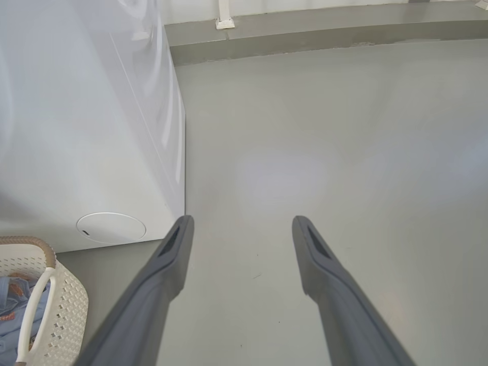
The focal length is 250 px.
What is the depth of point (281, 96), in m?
0.76
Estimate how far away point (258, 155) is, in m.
0.62
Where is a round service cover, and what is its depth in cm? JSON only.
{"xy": [111, 226], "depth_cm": 42.9}
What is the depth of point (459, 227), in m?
0.47
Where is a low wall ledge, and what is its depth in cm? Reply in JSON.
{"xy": [316, 35], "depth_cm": 89.0}
